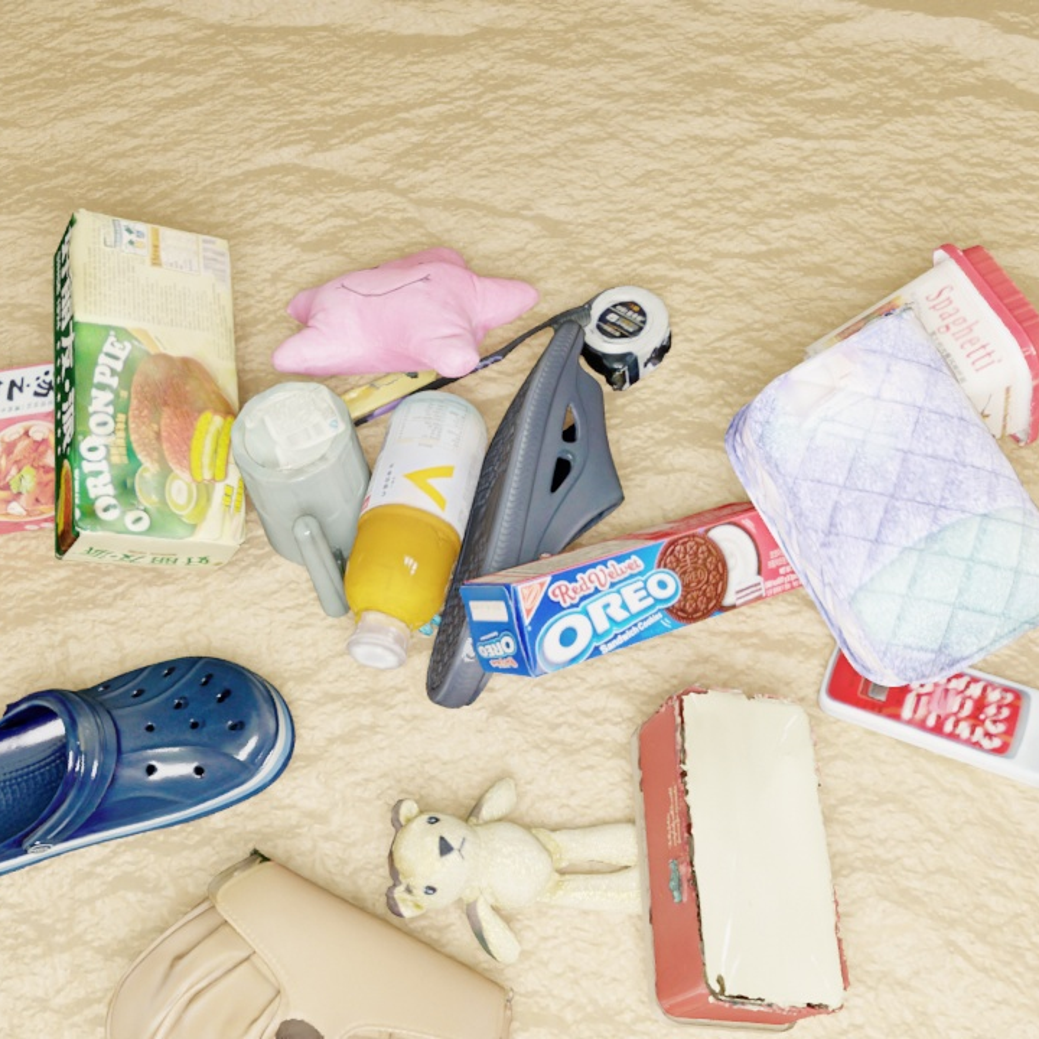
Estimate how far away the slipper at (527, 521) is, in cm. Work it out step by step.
Opposite edges: (601, 385), (426, 693)
Actual span across the line of sight: about 22.4 cm
Span in the image = sqrt((601 - 426)^2 + (693 - 385)^2) = 354 px
Focal length: about 1320 px
Distance from the camera = focal length * actual span / span in the image = 1320 * 22.4 / 354 = 83.5 cm
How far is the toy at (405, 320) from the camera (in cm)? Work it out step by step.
Opposite edges: (287, 305), (534, 305)
Actual span across the line of sight: about 17.7 cm
Span in the image = 534 - 287 = 247 px
Distance from the camera = focal length * actual span / span in the image = 1320 * 17.7 / 247 = 94.6 cm
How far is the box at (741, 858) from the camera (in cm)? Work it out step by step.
Opposite edges: (719, 690), (754, 1028)
Actual span across the line of sight: about 17.9 cm
Span in the image = sqrt((754 - 719)^2 + (1028 - 690)^2) = 340 px
Distance from the camera = focal length * actual span / span in the image = 1320 * 17.9 / 340 = 69.5 cm
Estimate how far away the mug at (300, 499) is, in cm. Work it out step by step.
Opposite edges: (257, 394), (345, 615)
Actual span across the line of sight: about 15.5 cm
Span in the image = sqrt((345 - 257)^2 + (615 - 394)^2) = 238 px
Distance from the camera = focal length * actual span / span in the image = 1320 * 15.5 / 238 = 86.0 cm
